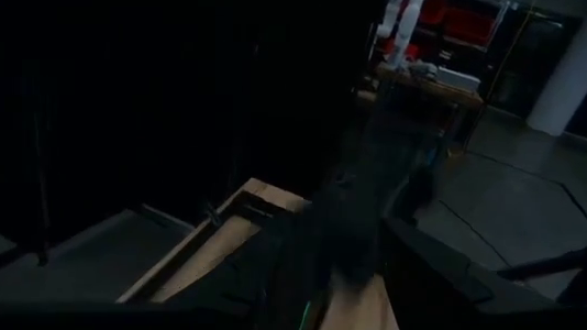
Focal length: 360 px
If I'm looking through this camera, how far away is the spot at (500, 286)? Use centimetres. 6.3
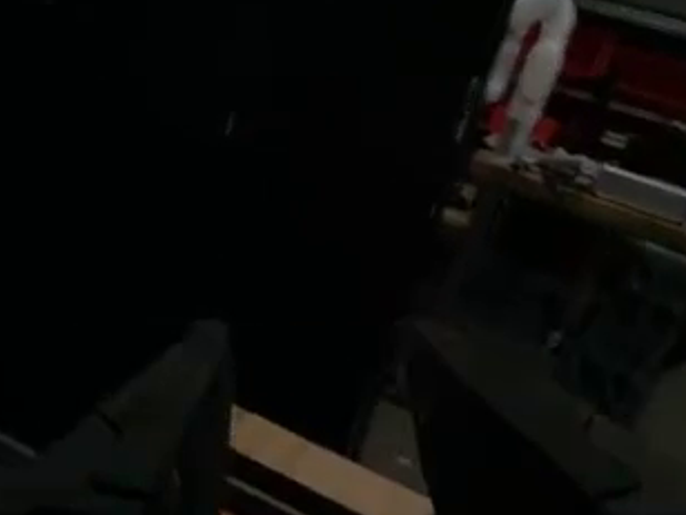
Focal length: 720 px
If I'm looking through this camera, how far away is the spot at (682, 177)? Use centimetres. 319.6
